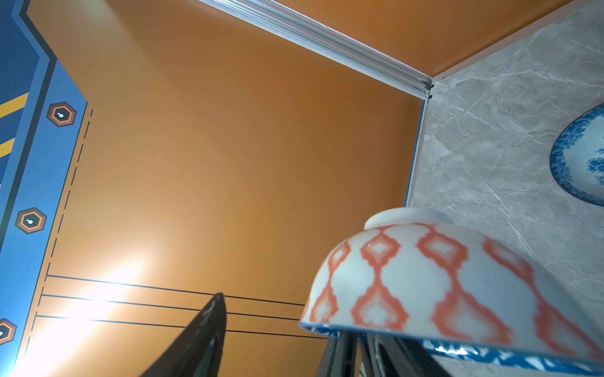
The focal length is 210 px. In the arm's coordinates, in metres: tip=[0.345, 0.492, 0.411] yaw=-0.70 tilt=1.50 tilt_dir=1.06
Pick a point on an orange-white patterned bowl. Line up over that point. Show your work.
Orange-white patterned bowl: pixel (388, 275)
Spot straight below the gripper: (307, 306)
Offset right in the picture ≈ 0.041 m
Offset up in the picture ≈ -0.005 m (measured parallel to the ground, though from here the point appears above the landing spot)
Picture right, in the arm's axes = (cos(yaw), sin(yaw)) = (cos(-0.70), sin(-0.70)) = (0.765, -0.644)
Picture up, in the arm's axes = (-sin(yaw), cos(yaw)) = (0.644, 0.765)
Move = offset right · picture right + offset up · picture up = 0.041 · (0.765, -0.644) + (-0.005) · (0.644, 0.765) = (0.028, -0.030) m
Target = tip + move = (0.345, 0.492) + (0.028, -0.030) = (0.373, 0.462) m
Distance to move = √(0.028² + (-0.030)²) = 0.041 m
Lined up before moving (within 0.02 m)? 0.041 ≥ 0.02, so no
